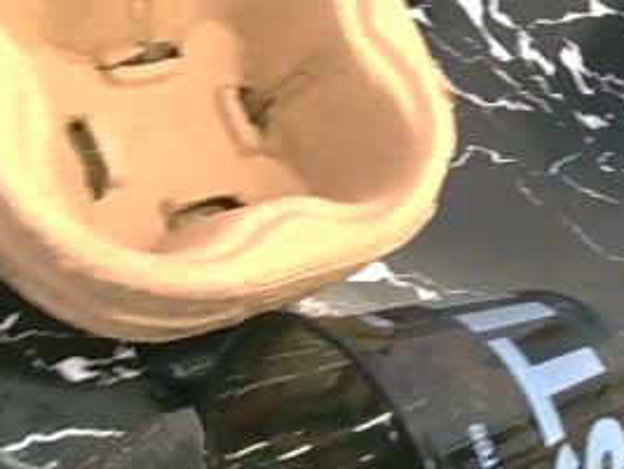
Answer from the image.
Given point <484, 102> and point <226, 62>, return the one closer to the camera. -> Point <226, 62>
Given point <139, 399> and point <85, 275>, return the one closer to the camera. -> Point <85, 275>
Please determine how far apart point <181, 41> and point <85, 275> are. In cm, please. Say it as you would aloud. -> Nine centimetres
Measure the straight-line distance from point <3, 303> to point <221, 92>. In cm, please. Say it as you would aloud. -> Eight centimetres
